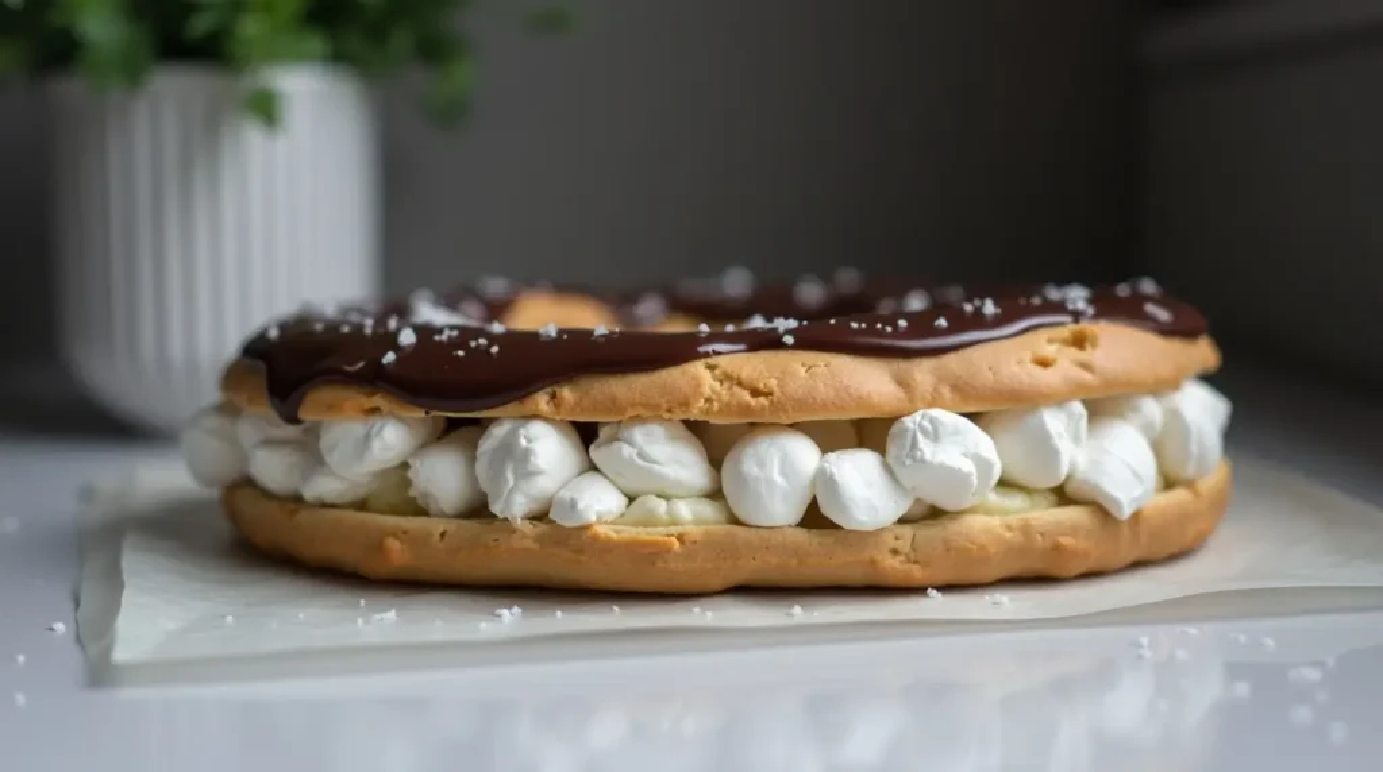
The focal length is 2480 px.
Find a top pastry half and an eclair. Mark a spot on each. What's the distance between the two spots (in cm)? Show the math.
Top pastry half: pixel (721, 354), depth ≈ 38.9 cm
Eclair: pixel (721, 435), depth ≈ 39.6 cm
Gap across the image ≈ 1.3 cm
Depth gap = 39.6 − 38.9 = 0.7 cm
Distance = √(gap across the image² + depth gap²) = √(1.3² + 0.7²) = 1.5 cm
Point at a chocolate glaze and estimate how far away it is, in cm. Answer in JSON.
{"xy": [561, 356], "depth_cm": 39.0}
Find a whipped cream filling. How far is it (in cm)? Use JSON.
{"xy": [729, 463], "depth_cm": 38.8}
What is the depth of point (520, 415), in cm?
39.2
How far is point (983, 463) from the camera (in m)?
0.388
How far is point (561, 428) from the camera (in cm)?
39.3
